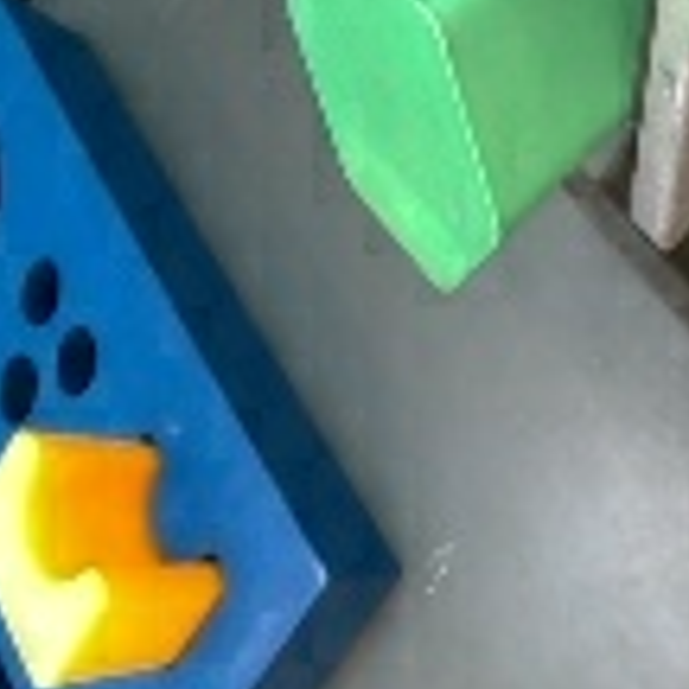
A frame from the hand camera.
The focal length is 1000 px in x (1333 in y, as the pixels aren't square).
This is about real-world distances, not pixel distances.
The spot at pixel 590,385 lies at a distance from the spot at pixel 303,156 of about 5.1 inches.
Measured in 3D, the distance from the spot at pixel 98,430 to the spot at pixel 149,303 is 1.4 inches.
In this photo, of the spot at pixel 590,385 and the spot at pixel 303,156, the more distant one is the spot at pixel 303,156.
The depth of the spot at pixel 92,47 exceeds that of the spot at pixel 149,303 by 3.7 inches.
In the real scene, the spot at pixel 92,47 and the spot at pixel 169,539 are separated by 7.3 inches, point to point.
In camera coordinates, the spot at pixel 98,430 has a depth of 13.8 inches.
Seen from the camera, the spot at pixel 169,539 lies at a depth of 13.1 inches.
